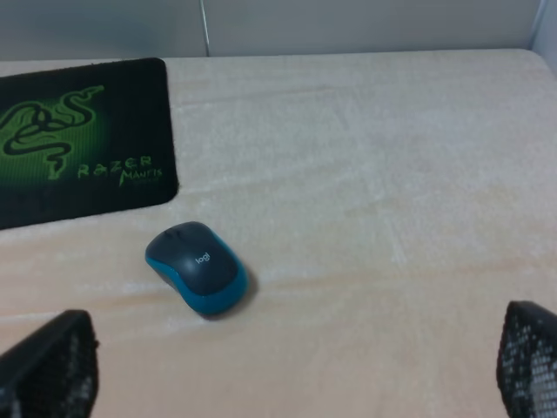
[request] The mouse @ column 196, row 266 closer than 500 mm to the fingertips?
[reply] yes
